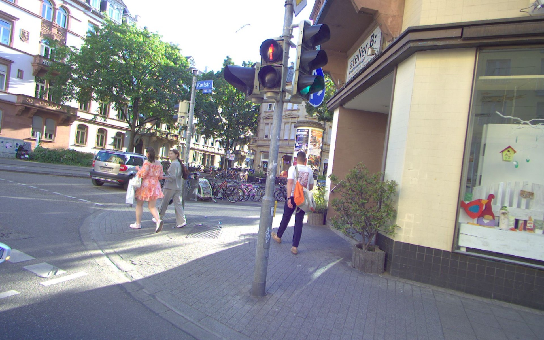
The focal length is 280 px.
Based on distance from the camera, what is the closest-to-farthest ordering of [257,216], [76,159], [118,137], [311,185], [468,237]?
[468,237] < [311,185] < [257,216] < [76,159] < [118,137]

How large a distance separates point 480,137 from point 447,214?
7.87ft

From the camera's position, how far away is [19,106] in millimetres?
26501

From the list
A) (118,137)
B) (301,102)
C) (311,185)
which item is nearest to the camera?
(301,102)

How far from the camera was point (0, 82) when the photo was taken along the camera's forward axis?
1028 inches

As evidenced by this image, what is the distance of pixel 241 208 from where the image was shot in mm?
10633

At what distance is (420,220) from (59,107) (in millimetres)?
36170

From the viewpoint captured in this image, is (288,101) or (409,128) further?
(409,128)

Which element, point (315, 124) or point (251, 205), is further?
point (315, 124)

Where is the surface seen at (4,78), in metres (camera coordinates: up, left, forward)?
(8.92, 25.09, 26.05)

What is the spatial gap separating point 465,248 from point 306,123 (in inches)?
427

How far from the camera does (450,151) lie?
3.92 meters

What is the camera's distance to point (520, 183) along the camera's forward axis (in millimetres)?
4030

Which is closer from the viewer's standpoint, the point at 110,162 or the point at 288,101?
the point at 288,101

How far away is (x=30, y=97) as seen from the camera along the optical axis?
26981mm

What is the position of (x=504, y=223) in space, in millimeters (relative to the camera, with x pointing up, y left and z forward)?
(-599, -3169, 3832)

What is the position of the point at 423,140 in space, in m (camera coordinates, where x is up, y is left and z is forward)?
(0.52, -2.17, 4.05)

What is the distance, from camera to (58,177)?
45.5 feet

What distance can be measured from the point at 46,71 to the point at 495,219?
125ft

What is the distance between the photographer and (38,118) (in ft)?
94.7

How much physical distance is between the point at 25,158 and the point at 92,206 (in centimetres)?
2085

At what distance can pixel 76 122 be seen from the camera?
32124 millimetres

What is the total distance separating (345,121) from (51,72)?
29.6 meters
